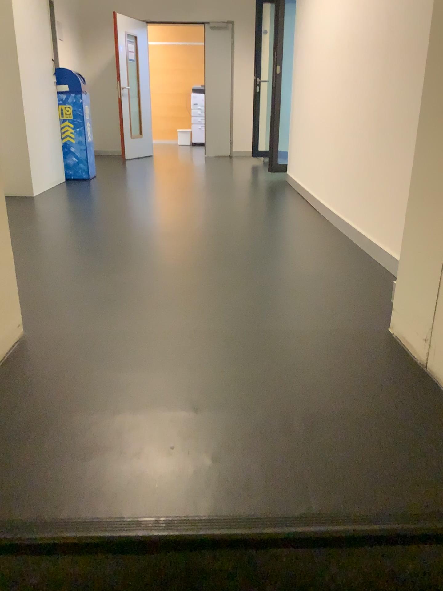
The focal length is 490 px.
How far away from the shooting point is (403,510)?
0.91 meters

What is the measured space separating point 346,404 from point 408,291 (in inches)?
19.3

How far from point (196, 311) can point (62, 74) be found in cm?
397

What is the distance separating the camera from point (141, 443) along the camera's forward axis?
3.58 feet

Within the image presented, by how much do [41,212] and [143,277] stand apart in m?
1.75

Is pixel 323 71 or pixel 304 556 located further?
pixel 323 71

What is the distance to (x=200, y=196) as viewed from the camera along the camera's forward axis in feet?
13.9

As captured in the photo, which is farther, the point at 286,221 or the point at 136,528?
the point at 286,221

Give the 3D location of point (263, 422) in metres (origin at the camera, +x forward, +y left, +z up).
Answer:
(1.17, -0.10, -0.32)

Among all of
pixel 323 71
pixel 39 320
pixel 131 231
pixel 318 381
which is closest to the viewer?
pixel 318 381

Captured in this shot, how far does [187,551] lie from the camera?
2.87 feet

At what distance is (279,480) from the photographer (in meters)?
0.98

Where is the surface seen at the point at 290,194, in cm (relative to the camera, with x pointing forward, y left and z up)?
(438, -63, 85)

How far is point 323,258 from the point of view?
2496 mm

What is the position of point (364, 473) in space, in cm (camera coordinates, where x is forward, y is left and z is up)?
(100, -29, -38)

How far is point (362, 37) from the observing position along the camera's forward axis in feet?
8.72

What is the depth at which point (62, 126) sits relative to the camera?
15.8 feet

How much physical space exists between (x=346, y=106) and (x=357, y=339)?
1915 millimetres

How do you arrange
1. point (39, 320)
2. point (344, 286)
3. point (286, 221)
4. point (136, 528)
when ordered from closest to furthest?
point (136, 528) < point (39, 320) < point (344, 286) < point (286, 221)

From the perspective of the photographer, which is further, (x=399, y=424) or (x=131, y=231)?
(x=131, y=231)

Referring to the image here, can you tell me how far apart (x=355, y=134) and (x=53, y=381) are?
87.8 inches

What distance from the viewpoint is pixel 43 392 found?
4.22 feet

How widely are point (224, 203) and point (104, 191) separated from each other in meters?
1.25
